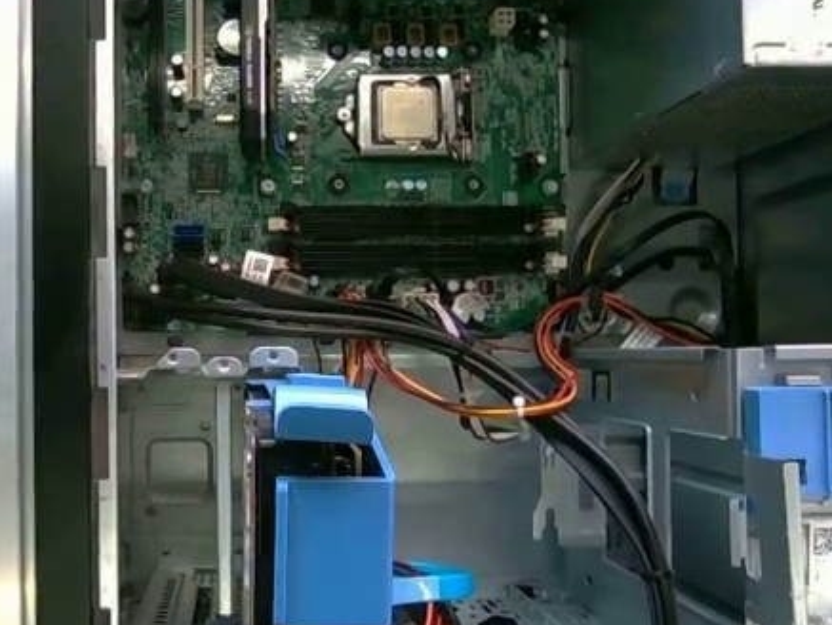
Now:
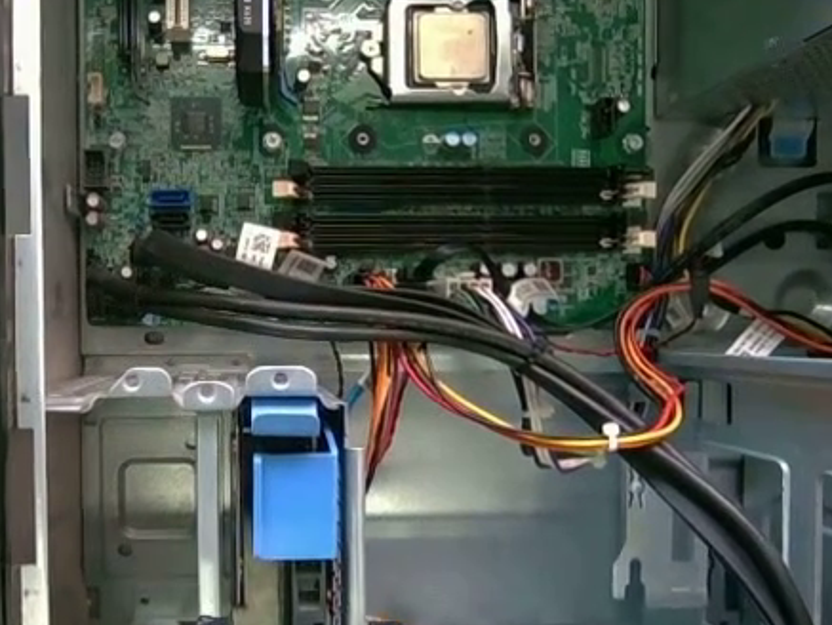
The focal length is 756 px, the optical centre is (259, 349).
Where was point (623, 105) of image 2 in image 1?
[541, 158]
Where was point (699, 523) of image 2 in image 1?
[589, 474]
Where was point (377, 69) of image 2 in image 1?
[350, 130]
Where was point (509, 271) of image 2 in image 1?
[453, 287]
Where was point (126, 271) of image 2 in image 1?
[154, 288]
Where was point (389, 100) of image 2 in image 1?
[358, 154]
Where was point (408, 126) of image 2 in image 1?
[374, 175]
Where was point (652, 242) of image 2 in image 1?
[564, 264]
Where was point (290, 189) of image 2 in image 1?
[282, 224]
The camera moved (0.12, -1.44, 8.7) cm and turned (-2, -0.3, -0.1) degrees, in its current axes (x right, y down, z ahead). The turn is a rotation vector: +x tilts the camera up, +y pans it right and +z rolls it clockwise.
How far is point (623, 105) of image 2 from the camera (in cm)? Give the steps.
In image 1: (541, 158)
Lens distortion: small
With the camera's turn undone = (541, 158) rotated by (2, 0.3, 0.1) degrees = (549, 130)
Parallax in x = 549 - 623 = -74 px
Pixels from centre = 549 - 259 = 290 px
Depth = (focal length * move right - pixels from centre * move ahead) / parallax = (756 * 0.12 - 290 * 8.7) / (-74) = (90.72 - 2523) / (-74) = -2432.28 / (-74) = 32.9 cm
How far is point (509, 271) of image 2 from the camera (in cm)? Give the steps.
In image 1: (453, 287)
Lens distortion: small
With the camera's turn undone = (453, 287) rotated by (2, 0.3, 0.1) degrees = (458, 261)
Parallax in x = 458 - 509 = -51 px
Pixels from centre = 458 - 259 = 199 px
Depth = (focal length * move right - pixels from centre * move ahead) / parallax = (756 * 0.12 - 199 * 8.7) / (-51) = (90.72 - 1731.3) / (-51) = -1640.58 / (-51) = 32.2 cm
